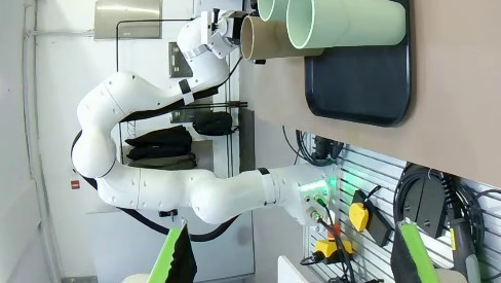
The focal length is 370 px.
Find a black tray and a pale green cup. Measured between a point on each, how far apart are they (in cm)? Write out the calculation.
Black tray: pixel (354, 83), depth: about 65.6 cm
Pale green cup: pixel (326, 16), depth: about 44.4 cm
Gap in the image plane: about 9.2 cm
Depth gap = 65.6 - 44.4 = 21.2 cm
Distance = sqrt(gap in the image plane^2 + depth gap^2) = sqrt(9.2^2 + 21.2^2) = 23.1 cm
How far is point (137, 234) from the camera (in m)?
3.870
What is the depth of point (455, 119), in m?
0.440
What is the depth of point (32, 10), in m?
3.468
